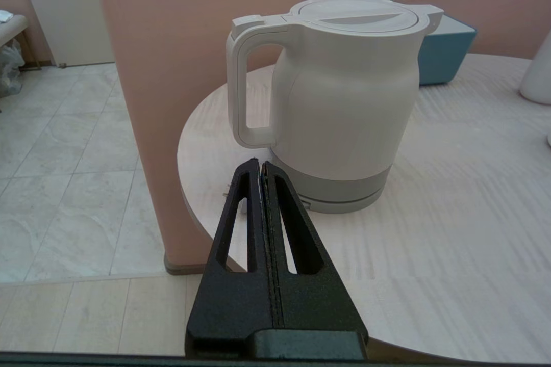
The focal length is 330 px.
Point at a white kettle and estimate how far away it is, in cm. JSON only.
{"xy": [344, 90], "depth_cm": 27.9}
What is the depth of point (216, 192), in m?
0.39
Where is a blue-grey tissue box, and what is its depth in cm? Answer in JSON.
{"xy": [446, 42], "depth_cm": 52.5}
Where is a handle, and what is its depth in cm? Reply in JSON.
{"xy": [258, 31], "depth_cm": 27.4}
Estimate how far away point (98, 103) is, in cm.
219.1
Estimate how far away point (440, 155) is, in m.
0.44
